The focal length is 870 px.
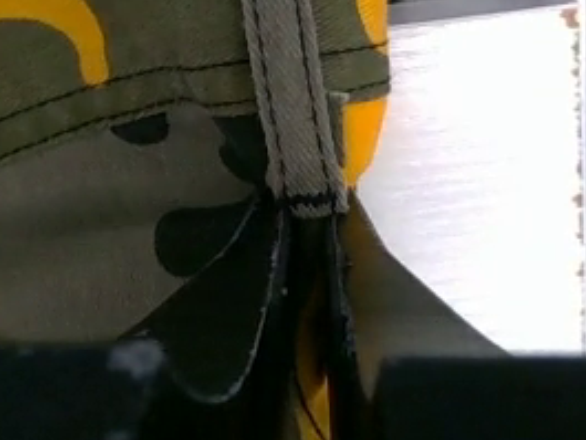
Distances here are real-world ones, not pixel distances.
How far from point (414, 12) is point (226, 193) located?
0.167ft

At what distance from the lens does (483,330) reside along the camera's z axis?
18.3cm

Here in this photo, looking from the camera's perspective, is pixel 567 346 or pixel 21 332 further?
pixel 567 346

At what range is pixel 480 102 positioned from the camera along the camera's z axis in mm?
163

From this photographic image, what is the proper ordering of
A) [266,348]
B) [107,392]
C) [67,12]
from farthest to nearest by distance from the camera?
[67,12] > [266,348] > [107,392]

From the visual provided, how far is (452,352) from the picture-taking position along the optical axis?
8.1 cm

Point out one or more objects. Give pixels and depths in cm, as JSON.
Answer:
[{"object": "waistband", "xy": [56, 12], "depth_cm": 13.4}]

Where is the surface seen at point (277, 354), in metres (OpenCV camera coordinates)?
(-0.001, 0.012, 0.080)

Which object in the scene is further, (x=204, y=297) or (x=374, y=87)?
(x=374, y=87)

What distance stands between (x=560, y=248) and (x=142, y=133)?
88 millimetres

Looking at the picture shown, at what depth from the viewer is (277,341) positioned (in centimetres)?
8.4

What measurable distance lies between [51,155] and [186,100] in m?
0.025

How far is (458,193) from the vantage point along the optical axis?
0.561 ft

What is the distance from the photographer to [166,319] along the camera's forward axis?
0.296 ft

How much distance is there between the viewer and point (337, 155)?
5.17 inches

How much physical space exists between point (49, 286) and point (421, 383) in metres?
0.127

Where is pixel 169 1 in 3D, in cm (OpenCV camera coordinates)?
(-1.9, -3.3, 12.9)

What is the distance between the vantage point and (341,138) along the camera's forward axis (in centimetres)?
13.2
